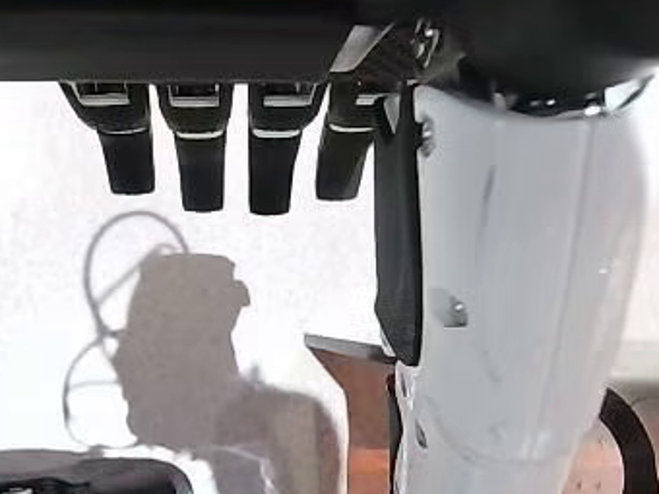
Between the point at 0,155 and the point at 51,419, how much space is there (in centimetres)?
22.6

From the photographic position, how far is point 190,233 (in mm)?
538

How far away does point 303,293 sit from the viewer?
554 millimetres

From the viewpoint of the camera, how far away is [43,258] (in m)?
0.496

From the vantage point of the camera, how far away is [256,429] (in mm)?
516

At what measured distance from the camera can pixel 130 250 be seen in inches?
20.43

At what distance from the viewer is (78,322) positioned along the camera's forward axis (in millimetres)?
493

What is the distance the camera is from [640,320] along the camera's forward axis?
2.044 feet

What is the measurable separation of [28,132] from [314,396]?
336mm

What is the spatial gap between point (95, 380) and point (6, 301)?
0.319ft

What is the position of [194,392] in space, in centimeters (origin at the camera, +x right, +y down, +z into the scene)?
(-11.2, 12.0, 50.8)

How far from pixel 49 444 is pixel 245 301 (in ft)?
0.638

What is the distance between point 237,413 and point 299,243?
0.519ft

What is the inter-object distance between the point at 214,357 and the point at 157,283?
0.079 meters

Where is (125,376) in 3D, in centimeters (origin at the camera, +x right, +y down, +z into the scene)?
(-16.7, 10.6, 49.4)

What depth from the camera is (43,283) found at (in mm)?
491

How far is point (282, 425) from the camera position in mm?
522

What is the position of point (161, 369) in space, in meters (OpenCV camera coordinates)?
(-0.139, 0.101, 0.504)
